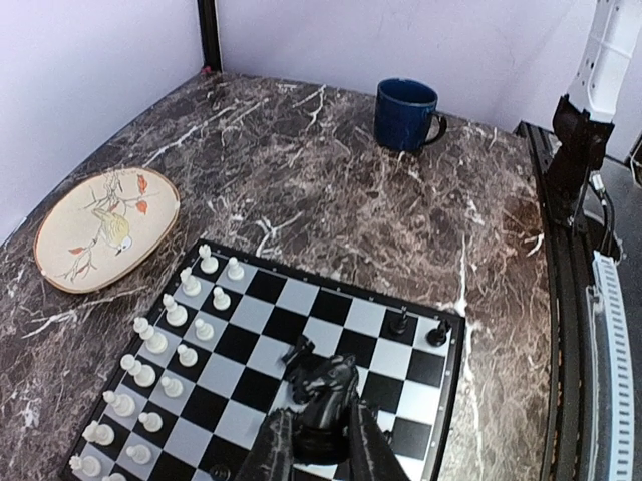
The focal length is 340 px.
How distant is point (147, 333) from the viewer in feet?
0.829

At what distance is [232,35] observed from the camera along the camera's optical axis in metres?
0.705

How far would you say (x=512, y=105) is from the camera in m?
0.590

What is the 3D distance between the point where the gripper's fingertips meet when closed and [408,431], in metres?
0.183

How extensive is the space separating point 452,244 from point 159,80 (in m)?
0.647

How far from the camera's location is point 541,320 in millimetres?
310

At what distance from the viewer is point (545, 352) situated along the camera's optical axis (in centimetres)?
28.5

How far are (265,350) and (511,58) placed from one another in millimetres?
659

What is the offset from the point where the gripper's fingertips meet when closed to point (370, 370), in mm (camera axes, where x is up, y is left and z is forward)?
(-52, -45, 175)

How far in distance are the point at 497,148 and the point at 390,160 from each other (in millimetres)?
212

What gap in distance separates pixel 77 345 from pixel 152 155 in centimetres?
31.2

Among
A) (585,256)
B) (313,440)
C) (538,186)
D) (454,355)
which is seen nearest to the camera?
(313,440)

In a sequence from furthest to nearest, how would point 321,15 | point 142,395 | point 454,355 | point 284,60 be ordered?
1. point 284,60
2. point 321,15
3. point 454,355
4. point 142,395

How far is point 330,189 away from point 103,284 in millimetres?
289

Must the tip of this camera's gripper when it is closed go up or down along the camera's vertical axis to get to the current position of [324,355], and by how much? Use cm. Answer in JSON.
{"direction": "down", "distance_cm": 4.0}

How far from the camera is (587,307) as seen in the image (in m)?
0.314

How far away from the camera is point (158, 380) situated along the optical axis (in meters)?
0.255

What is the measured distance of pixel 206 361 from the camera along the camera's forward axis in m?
0.269

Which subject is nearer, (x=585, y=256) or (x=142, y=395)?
(x=142, y=395)

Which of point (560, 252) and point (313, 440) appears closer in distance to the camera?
point (313, 440)

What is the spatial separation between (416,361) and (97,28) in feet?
2.189

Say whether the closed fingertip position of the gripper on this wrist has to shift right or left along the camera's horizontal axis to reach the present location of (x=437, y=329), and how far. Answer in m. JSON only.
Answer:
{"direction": "right", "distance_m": 0.108}

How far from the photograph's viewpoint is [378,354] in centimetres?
27.6

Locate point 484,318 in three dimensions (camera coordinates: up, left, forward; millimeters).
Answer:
(-78, -174, 315)

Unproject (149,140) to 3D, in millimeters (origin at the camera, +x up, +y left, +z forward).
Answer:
(167, 269, 512)

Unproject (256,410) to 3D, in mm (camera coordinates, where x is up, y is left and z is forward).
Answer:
(-131, 44, 243)

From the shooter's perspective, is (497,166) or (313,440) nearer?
(313,440)
